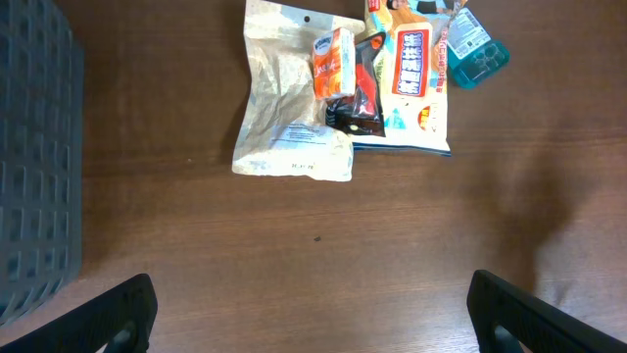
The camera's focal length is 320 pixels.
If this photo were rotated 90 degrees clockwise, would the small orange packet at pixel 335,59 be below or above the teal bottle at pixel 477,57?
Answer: above
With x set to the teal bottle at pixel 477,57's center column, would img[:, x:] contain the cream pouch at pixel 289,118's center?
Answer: no
